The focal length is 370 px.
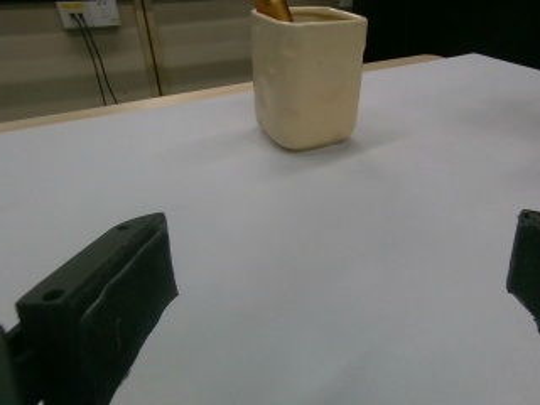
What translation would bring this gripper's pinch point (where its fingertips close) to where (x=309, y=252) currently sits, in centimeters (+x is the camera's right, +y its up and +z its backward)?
(0.5, -2.3, -11.3)

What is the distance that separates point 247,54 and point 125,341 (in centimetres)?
168.8

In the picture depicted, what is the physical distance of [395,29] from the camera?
1.41 metres

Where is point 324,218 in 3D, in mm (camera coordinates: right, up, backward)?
(38, -11, -253)

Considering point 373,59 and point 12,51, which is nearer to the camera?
point 12,51

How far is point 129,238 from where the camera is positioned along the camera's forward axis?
77mm

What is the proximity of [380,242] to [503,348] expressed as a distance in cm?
8.9

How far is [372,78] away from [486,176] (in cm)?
28.1

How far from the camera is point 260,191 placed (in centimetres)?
28.2

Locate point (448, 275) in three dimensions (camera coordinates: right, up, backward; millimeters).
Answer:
(104, -43, -204)

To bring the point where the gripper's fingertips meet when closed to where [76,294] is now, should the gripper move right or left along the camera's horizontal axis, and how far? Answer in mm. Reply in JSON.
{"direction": "left", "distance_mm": 51}

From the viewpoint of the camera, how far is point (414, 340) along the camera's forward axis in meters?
0.17

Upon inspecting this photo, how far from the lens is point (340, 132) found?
13.21 inches

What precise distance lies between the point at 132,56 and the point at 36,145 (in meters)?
1.17

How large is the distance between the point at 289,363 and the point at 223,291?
0.184 ft

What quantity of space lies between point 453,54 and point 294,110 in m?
1.23

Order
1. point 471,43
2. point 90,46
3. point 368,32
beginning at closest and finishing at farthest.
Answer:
point 471,43, point 90,46, point 368,32

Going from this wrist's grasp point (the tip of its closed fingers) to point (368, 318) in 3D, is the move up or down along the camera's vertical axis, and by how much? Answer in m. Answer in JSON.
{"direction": "down", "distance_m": 0.052}

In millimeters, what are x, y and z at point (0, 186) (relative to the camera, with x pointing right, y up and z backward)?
(-203, 12, -297)

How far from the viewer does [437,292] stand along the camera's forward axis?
0.639 feet

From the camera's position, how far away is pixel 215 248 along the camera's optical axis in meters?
0.23

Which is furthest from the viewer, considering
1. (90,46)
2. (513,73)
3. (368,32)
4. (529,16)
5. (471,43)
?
(368,32)

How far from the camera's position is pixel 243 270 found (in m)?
0.21

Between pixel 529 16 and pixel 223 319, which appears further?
pixel 529 16

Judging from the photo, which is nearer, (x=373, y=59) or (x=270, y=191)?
(x=270, y=191)

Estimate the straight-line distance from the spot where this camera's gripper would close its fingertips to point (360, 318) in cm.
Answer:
9.3

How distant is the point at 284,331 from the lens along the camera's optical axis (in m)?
0.18
